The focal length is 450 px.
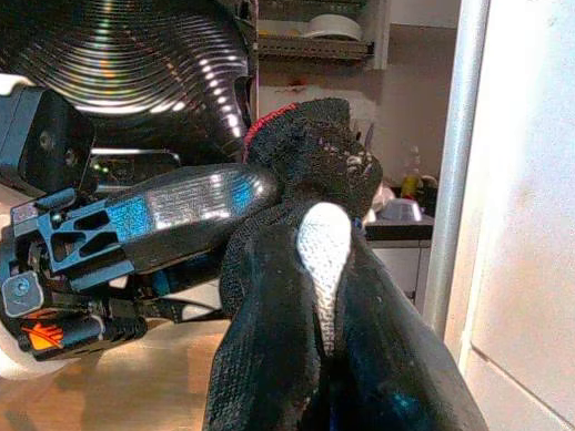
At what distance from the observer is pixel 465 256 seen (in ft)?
1.247

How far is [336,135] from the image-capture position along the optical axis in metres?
0.132

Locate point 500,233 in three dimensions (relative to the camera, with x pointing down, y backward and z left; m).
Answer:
(0.014, -0.354, -0.165)

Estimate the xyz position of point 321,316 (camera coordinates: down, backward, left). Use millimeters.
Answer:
(16, -71, -5)

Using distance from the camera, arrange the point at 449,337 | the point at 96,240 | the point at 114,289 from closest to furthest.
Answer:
the point at 96,240 → the point at 114,289 → the point at 449,337

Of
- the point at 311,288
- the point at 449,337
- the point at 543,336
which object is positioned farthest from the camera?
the point at 449,337

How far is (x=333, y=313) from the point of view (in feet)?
0.233

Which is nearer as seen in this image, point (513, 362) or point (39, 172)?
point (39, 172)

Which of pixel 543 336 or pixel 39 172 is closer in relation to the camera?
pixel 39 172

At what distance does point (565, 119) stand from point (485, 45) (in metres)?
0.083

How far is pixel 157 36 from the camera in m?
0.731

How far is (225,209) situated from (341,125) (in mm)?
43

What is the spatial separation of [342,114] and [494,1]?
0.268 m

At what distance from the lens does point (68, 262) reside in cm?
12.9

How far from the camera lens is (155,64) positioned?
73.1 centimetres

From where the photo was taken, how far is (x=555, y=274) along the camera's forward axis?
30.1cm

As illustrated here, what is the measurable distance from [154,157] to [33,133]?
598 mm

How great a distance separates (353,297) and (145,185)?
0.267 feet

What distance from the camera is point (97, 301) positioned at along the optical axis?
0.147m

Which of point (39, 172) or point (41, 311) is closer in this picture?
point (41, 311)

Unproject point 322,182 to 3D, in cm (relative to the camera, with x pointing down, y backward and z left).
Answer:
(-1.0, -12.9, -1.0)

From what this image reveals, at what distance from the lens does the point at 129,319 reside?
0.526 feet

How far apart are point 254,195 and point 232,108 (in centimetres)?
66.9
